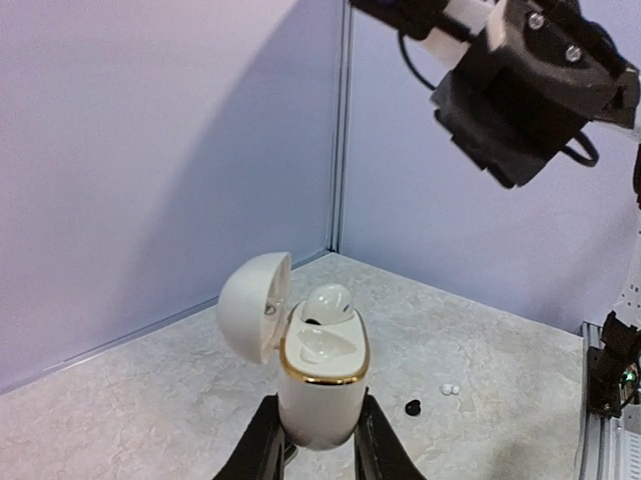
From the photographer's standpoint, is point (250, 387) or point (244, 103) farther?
point (244, 103)

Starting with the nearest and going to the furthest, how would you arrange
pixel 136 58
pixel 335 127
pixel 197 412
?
pixel 197 412 → pixel 136 58 → pixel 335 127

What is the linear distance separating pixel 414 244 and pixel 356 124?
362mm

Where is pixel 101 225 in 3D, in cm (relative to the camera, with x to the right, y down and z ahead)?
(-35.9, -1.6, 49.1)

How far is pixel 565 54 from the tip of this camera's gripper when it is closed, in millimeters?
168

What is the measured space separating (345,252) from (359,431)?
0.953 meters

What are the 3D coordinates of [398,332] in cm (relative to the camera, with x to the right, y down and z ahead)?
(15.3, 18.5, 61.9)

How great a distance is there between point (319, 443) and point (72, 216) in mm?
544

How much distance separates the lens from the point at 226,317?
73 millimetres

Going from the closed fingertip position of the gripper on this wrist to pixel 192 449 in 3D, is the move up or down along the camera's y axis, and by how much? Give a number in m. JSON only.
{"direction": "down", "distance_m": 0.218}

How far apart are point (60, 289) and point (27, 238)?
0.105m

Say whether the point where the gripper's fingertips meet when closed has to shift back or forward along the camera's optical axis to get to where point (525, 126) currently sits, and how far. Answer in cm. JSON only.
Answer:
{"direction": "forward", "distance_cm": 4.6}

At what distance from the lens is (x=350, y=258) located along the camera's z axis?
36.88 inches

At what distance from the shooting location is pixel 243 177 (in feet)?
2.350

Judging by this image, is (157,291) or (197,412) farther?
(157,291)

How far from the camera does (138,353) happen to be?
0.510 meters

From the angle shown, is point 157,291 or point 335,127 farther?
point 335,127

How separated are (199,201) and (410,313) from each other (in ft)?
1.589

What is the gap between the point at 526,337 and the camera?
590 millimetres

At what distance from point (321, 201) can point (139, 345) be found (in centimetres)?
61.0

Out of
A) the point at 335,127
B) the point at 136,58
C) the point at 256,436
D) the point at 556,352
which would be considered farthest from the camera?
the point at 335,127

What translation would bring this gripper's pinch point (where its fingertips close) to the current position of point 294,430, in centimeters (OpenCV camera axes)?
(-0.6, -0.5, -1.8)

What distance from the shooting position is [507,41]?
83 mm

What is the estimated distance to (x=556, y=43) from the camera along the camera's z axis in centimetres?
10.5

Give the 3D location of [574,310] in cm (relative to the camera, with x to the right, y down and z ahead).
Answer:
(60.3, 17.7, 63.2)

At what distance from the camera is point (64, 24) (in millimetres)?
342

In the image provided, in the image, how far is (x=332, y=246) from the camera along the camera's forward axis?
1038 mm
